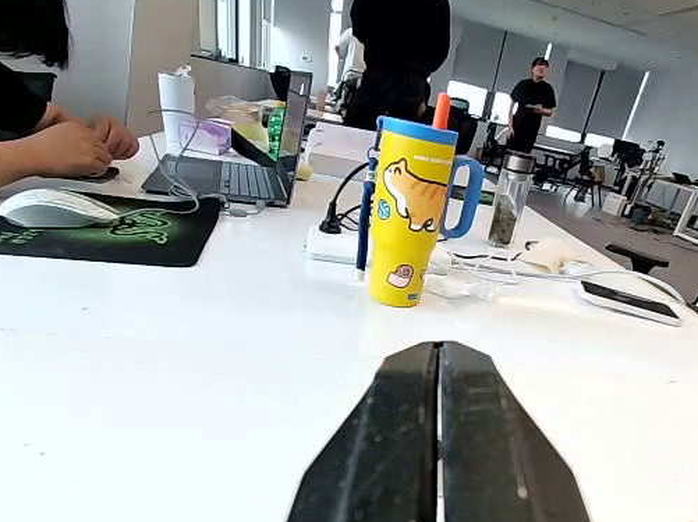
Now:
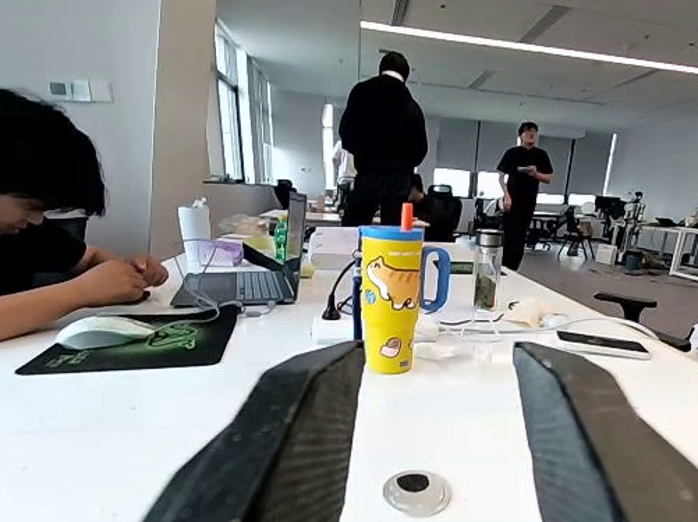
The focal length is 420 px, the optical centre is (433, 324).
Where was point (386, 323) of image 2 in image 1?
[399, 246]
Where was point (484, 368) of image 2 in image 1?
[501, 313]
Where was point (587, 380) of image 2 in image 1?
on the gripper
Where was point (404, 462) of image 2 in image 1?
hidden
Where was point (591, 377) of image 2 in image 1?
on the gripper
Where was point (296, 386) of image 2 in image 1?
on the gripper
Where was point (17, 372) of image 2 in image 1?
out of view
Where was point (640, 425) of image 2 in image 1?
on the gripper
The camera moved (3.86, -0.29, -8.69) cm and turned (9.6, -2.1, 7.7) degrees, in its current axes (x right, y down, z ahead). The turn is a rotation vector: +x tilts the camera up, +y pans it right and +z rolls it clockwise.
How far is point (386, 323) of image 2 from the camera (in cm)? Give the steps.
Same point in image 1: (399, 246)
Lens distortion: small
Without the rotation = (399, 246) rotated by (-9.6, 2.1, -7.7) degrees = (410, 321)
Shift in x = 410 - 386 = 24 px
Pixels from centre = 410 - 433 = -23 px
Depth = (focal length · move right - pixels from centre · move ahead) / shift = (420 · 3.86 - (-23) · (-8.69)) / 24 = (1621.2 - 199.87) / 24 = 1421.33 / 24 = 59.2 cm
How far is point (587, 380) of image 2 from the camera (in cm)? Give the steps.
Same point in image 1: it moves with the camera, so can't triangulate
Estimated depth ≈ 7.3 cm
